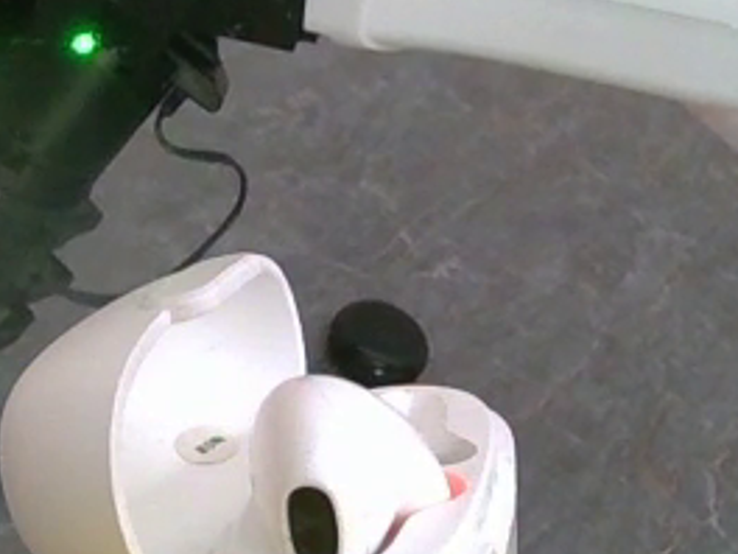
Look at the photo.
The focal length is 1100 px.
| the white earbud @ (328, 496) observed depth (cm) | 7.6 |
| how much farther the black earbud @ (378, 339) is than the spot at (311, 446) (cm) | 44.7 |
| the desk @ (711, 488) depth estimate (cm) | 55.8 |
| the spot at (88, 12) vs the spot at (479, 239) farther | spot at (479, 239) |
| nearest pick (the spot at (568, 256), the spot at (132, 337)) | spot at (132, 337) |
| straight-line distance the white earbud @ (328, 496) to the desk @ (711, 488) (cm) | 52.1 |
